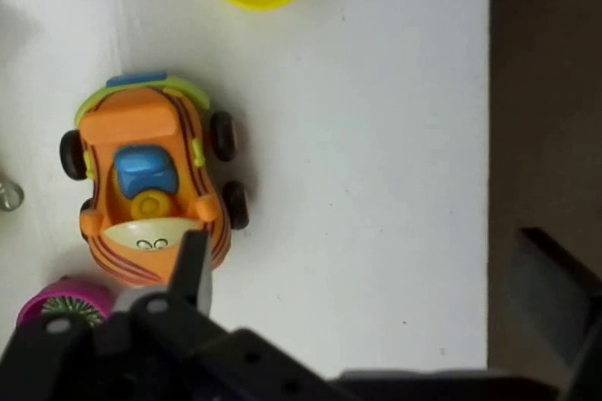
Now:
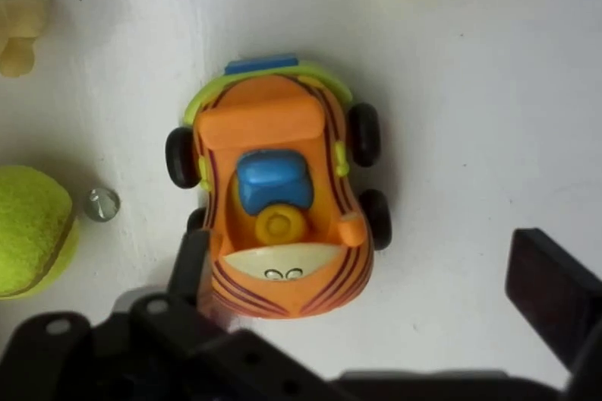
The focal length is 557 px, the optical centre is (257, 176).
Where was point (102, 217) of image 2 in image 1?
[7, 207]
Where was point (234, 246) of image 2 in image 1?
[112, 222]
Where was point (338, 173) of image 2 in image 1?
[196, 164]
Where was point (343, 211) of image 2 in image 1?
[200, 193]
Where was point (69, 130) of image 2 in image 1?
out of view
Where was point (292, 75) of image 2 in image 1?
[159, 87]
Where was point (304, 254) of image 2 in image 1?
[167, 226]
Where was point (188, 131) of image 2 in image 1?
[77, 131]
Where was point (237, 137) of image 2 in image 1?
[111, 134]
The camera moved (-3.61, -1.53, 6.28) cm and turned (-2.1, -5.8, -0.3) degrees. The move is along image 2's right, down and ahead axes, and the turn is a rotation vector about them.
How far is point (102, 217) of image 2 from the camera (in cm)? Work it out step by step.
Match in image 1: (7, 207)
Lens distortion: small
Corrected for the turn = (7, 207) rotated by (2.1, 5.8, 0.3) degrees = (72, 185)
Shift in y = 185 - 217 = -32 px
Pixels from centre = 185 - 176 = 9 px
Depth = (focal length · move down - pixels from centre · move ahead) / shift = (557 · (-1.53) - 9 · 6.28) / (-32) = (-852.21 - 56.52) / (-32) = -908.73 / (-32) = 28.4 cm
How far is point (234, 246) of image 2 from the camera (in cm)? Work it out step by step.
Match in image 1: (112, 222)
Lens distortion: small
Corrected for the turn = (112, 222) rotated by (2.1, 5.8, 0.3) degrees = (171, 200)
Shift in x = 171 - 234 = -63 px
Pixels from centre = 171 - 257 = -86 px
Depth = (focal length · move right - pixels from centre · move ahead) / shift = (557 · (-3.61) - (-86) · 6.28) / (-63) = (-2010.77 - (-540.08)) / (-63) = -1470.69 / (-63) = 23.3 cm
